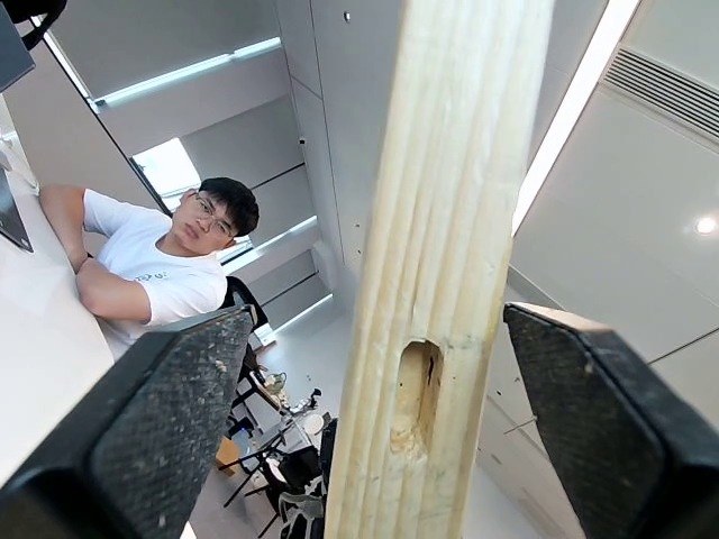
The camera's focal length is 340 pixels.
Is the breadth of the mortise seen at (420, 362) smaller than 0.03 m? yes
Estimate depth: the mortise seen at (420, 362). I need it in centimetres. 8.7
